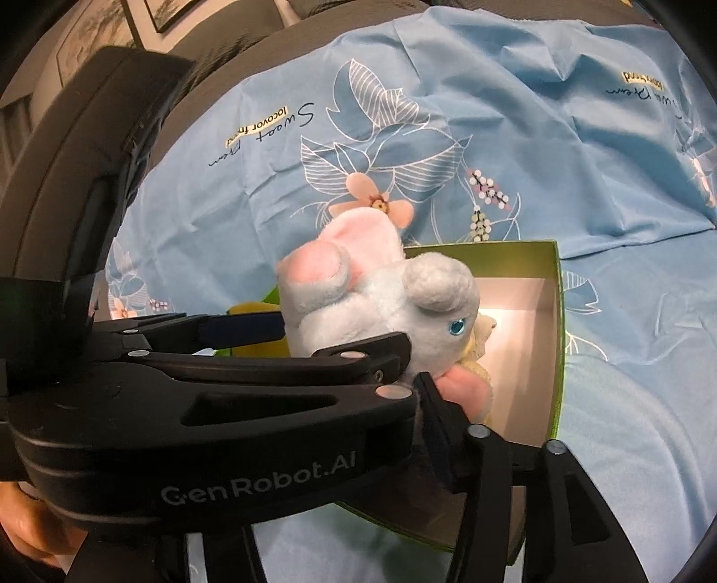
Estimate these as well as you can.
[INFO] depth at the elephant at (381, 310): 112mm.
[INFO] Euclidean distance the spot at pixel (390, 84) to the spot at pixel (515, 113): 131mm.
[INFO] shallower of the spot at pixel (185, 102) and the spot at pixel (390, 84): The spot at pixel (390, 84).
